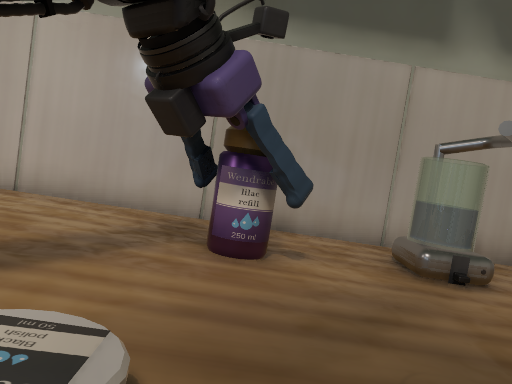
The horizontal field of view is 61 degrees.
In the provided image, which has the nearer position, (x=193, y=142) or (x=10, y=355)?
(x=10, y=355)

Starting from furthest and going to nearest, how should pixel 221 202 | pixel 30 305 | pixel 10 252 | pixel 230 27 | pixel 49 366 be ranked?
pixel 230 27, pixel 221 202, pixel 10 252, pixel 30 305, pixel 49 366

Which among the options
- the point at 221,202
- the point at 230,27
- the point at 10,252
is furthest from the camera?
the point at 230,27

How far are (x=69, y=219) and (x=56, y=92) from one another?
0.725 feet

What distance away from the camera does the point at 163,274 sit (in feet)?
0.99

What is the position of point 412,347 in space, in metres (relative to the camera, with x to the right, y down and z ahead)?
(0.086, 0.086, 0.239)

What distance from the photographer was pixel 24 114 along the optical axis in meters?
0.58

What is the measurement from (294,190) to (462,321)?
15.6 cm

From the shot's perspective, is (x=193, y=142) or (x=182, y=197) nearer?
(x=193, y=142)

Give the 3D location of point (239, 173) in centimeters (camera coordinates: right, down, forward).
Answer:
(-1.4, -1.6, 37.9)

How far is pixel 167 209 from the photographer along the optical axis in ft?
1.94

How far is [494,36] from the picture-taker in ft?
1.92

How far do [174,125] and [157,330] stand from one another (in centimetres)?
16.5

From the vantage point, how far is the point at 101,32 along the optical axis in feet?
1.88

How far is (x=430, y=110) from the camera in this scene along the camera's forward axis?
0.59 metres

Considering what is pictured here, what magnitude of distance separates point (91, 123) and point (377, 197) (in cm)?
40.0

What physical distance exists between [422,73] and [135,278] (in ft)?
1.57

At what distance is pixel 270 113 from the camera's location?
1.916 ft

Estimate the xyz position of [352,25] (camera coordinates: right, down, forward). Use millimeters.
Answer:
(129, -223, 580)

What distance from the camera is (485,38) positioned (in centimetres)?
58.4

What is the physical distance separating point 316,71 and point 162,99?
32.3 centimetres

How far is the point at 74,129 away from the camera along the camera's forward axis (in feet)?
1.91

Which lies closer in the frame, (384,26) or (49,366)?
(49,366)
